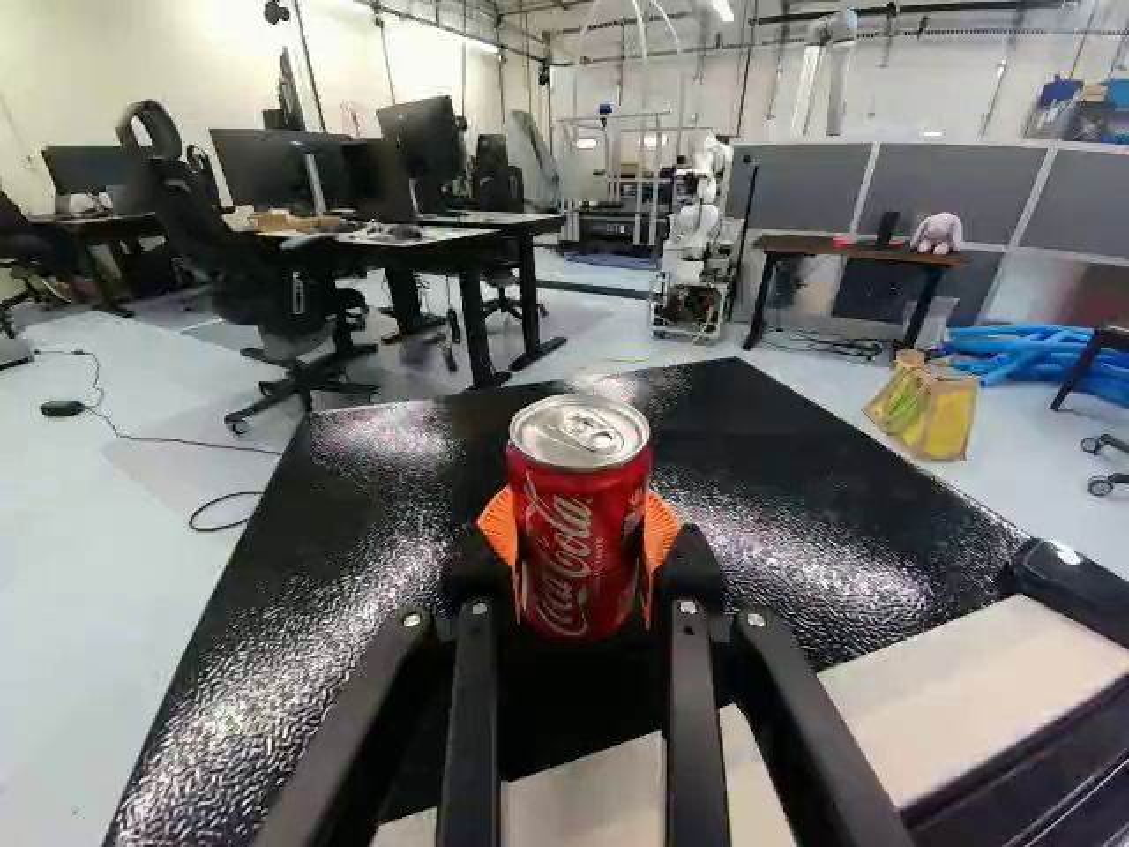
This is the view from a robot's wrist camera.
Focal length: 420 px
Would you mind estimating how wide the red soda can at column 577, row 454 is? 47 millimetres
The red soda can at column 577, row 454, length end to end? 102 millimetres
